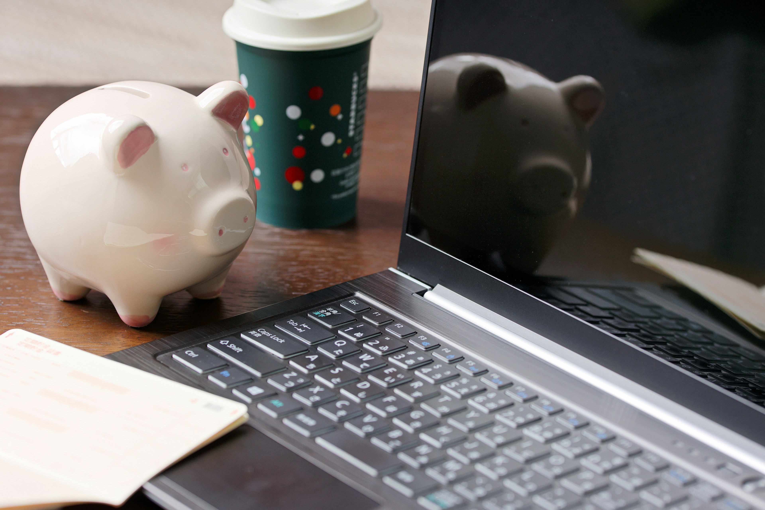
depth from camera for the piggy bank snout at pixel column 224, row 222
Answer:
49.9 cm
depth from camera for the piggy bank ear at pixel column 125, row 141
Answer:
46.4 cm
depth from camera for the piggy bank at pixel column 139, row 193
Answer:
47.8 cm
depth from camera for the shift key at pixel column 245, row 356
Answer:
47.6 cm
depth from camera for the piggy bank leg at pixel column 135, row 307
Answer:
51.7 cm
